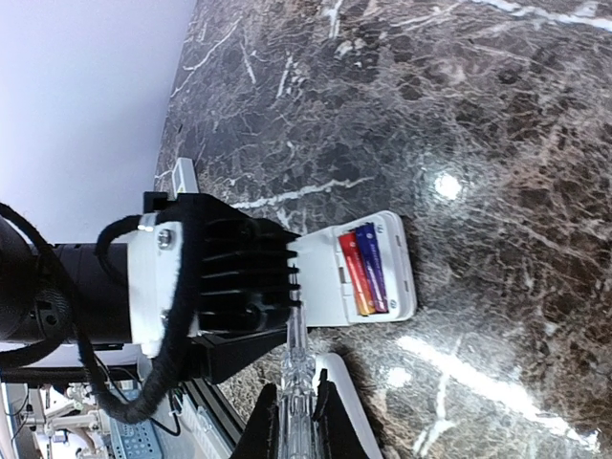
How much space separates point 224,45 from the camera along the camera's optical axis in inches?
14.85

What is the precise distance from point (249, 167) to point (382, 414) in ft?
0.746

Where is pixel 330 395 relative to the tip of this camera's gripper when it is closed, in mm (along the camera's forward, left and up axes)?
(-18, -8, 10)

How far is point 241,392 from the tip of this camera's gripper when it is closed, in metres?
0.220

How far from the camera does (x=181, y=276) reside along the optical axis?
0.255ft

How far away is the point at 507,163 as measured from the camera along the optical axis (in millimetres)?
118

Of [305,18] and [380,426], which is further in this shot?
[305,18]

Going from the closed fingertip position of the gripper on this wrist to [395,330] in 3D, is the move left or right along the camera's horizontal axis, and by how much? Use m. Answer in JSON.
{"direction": "right", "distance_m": 0.051}

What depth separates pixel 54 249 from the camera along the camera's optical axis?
140mm

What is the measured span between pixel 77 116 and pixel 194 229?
0.627 metres

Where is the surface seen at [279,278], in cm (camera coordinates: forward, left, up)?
(9.4, 0.5, -1.4)

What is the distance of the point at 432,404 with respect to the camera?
13.6cm

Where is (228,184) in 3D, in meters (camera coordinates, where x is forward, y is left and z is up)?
(0.324, 0.070, 0.047)

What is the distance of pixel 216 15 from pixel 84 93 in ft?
1.022

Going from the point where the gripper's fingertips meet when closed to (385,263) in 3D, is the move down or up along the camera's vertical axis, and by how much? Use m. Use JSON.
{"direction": "up", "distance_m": 0.036}

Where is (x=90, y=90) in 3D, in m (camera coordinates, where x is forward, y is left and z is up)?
(0.516, 0.407, 0.275)

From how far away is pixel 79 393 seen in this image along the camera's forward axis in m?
0.956

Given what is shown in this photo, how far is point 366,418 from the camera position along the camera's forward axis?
167mm

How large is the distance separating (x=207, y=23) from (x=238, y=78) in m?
0.233

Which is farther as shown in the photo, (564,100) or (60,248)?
(60,248)

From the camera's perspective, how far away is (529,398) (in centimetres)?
10.0

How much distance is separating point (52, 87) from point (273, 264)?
2.193ft

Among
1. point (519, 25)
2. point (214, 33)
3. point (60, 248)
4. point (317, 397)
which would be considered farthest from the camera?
point (214, 33)

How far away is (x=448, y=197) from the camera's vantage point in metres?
0.141

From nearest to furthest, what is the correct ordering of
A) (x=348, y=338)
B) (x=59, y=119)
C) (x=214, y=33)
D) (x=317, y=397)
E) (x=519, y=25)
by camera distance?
1. (x=317, y=397)
2. (x=519, y=25)
3. (x=348, y=338)
4. (x=214, y=33)
5. (x=59, y=119)

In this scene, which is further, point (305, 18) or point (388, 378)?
point (305, 18)

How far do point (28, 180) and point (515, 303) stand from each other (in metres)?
0.734
